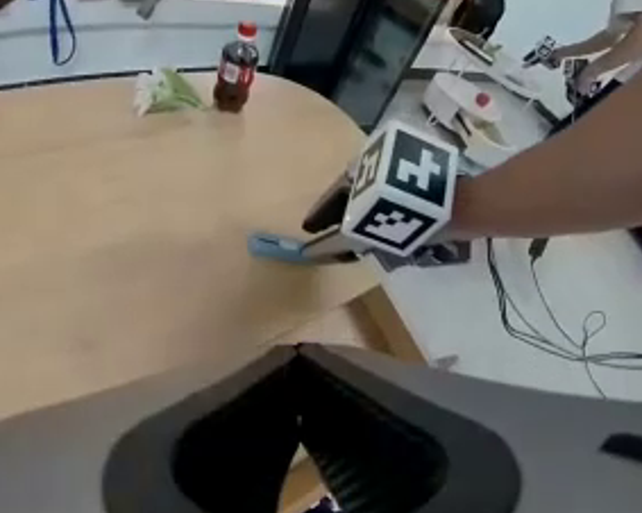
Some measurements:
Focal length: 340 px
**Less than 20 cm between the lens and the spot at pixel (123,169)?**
no

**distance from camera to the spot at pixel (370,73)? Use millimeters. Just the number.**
1092

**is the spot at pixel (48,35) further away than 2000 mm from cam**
no

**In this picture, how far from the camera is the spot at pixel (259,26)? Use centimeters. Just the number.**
109.6

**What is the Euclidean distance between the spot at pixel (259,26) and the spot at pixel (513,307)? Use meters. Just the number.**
1.458

